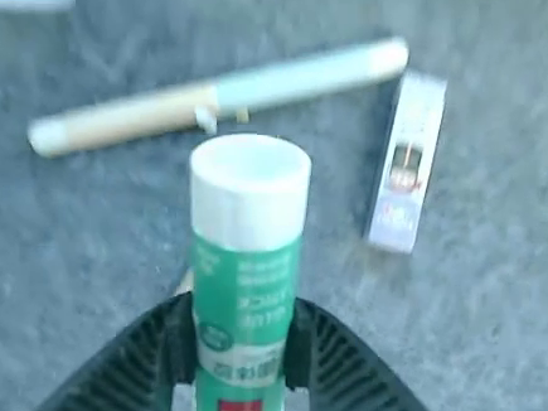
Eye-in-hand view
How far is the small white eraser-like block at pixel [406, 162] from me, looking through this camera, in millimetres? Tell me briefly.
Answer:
It's about 201 mm away.
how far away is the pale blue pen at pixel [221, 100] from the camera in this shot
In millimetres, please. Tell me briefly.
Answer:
Looks like 210 mm.
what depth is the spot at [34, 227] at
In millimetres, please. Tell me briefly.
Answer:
The camera is 215 mm from the spot at [34, 227].
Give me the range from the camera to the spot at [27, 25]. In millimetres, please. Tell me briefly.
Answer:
Around 222 mm.
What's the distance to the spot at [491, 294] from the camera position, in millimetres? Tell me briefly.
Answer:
211 mm or so.
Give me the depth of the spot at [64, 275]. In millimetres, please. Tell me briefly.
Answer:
Estimated at 213 mm.
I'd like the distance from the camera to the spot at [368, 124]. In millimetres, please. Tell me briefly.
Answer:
The spot at [368, 124] sits about 217 mm away.
